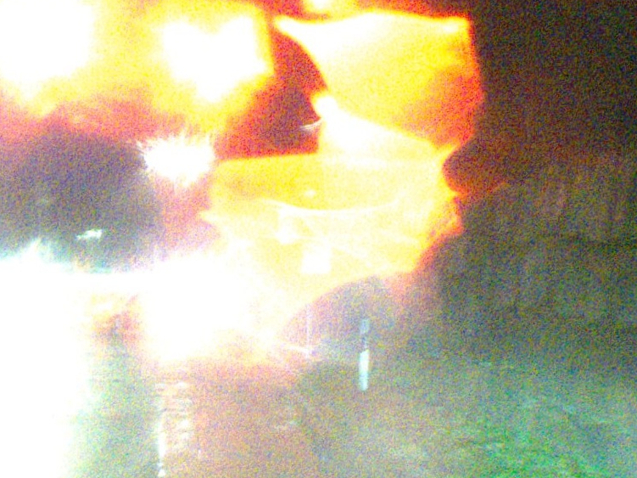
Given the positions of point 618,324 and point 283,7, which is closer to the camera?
point 618,324

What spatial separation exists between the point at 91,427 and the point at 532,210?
204 inches

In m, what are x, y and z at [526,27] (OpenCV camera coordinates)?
(3.61, -3.51, 24.45)

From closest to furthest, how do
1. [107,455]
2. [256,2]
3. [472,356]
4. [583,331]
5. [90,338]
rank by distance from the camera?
[583,331] < [107,455] < [472,356] < [256,2] < [90,338]

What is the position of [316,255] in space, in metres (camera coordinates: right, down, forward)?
(-0.04, 0.34, 28.83)

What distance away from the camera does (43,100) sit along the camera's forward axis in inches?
1101

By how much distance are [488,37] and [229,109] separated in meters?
6.22

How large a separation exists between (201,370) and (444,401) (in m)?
13.0

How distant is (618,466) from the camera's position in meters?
10.00

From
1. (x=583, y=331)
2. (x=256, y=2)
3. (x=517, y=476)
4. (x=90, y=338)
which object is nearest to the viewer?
(x=517, y=476)

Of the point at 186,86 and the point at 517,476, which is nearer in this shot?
the point at 517,476

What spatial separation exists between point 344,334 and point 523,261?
1535 cm

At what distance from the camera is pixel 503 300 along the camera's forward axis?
1411cm

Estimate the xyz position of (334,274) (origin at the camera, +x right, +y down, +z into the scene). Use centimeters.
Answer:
(34, 72, 2881)

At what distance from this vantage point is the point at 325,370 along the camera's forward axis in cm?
2395

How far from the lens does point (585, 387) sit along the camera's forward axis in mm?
11050

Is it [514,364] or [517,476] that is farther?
[514,364]

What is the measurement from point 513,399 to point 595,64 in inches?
538

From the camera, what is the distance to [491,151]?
33.2m

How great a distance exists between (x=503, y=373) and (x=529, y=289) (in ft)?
2.97

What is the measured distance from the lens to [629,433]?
9.96 m

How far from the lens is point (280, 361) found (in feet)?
94.4

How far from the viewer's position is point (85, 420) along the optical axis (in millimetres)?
15968
